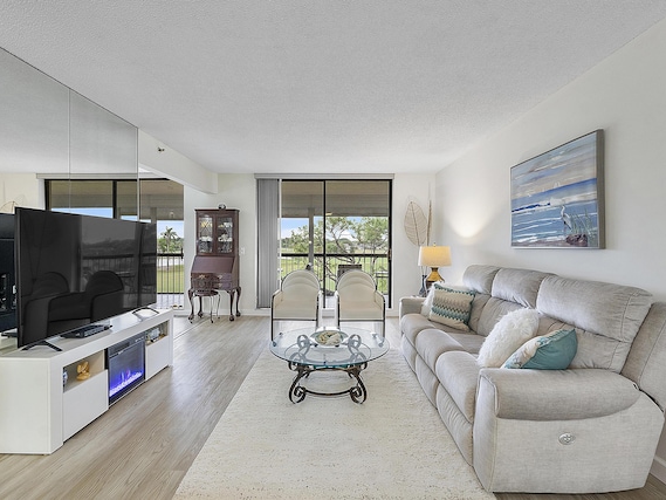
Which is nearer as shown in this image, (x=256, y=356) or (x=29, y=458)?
(x=29, y=458)

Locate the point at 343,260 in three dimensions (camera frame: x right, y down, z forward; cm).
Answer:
(19, 19, 652)

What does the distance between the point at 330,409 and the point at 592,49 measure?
3.04m

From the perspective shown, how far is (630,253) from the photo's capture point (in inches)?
85.6

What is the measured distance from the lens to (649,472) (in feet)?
6.37

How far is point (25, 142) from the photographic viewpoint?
2.57 metres

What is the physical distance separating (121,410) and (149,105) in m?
2.56

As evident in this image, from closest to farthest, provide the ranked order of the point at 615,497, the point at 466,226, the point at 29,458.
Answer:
1. the point at 615,497
2. the point at 29,458
3. the point at 466,226

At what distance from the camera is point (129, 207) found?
145 inches

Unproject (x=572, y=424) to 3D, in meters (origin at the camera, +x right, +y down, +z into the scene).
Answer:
(1.18, 0.86, 1.74)

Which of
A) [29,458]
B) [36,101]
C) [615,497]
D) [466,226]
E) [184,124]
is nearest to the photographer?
[615,497]

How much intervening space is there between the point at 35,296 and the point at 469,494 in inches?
111

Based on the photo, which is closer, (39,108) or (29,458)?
(29,458)

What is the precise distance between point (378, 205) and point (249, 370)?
13.0 feet

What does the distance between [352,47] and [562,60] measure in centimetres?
142

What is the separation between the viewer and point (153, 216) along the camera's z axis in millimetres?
6954

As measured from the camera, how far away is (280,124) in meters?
3.62

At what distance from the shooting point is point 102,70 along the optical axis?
8.24 ft

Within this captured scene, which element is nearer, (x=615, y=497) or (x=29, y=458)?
(x=615, y=497)

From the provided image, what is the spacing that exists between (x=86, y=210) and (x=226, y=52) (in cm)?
193

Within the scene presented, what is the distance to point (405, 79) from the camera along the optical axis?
2628mm

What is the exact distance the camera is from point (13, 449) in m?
2.19

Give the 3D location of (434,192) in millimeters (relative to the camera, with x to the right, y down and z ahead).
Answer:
(1777, -1002, 6171)
